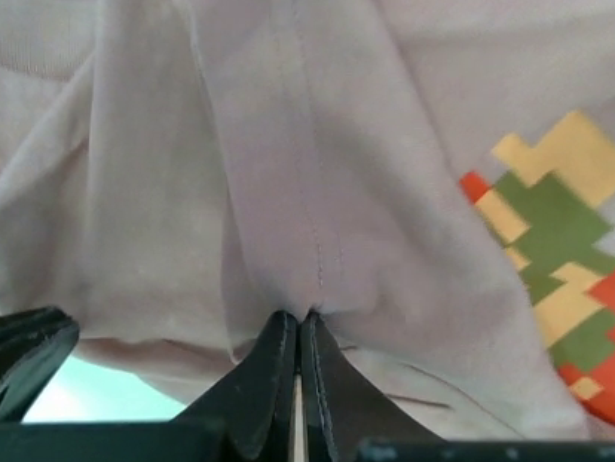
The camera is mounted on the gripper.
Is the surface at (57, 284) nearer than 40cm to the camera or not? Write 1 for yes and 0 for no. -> 1
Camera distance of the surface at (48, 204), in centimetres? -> approx. 16.9cm
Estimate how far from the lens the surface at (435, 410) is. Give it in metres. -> approx. 0.180m
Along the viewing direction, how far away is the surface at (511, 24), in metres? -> approx. 0.131m
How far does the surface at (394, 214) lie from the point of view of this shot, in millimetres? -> approx. 153mm
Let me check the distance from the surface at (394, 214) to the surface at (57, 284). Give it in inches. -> approx. 4.3in
